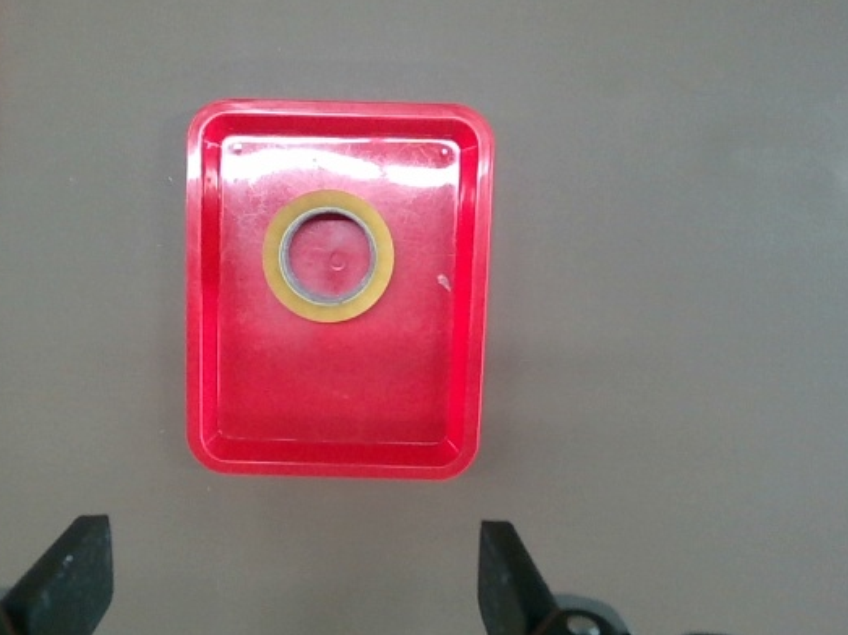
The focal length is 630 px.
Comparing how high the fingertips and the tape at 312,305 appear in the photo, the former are lower.
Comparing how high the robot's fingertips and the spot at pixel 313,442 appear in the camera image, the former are lower.
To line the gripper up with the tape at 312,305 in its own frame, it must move 1.8cm up.
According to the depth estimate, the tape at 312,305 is 53.8cm from the camera.
